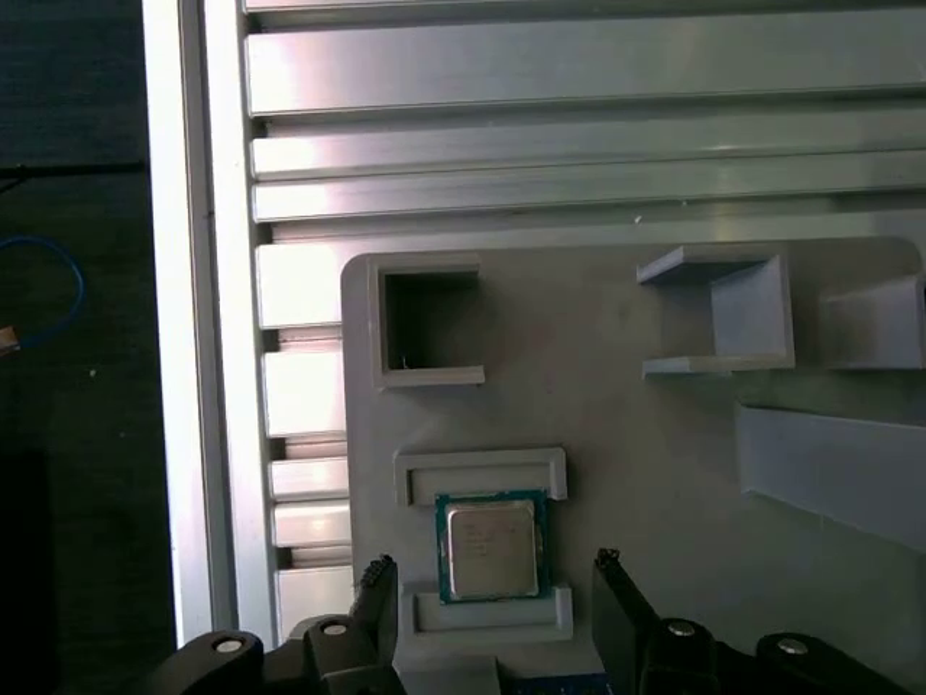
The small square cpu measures 4 cm across.
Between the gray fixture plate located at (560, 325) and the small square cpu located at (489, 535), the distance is 8 cm.
